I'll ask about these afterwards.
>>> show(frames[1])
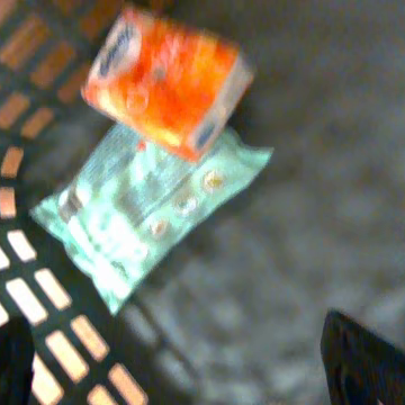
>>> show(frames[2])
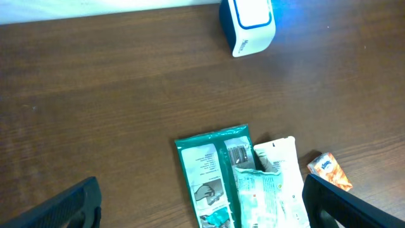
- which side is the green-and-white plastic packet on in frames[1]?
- Left
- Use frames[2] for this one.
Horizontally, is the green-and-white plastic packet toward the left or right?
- Right
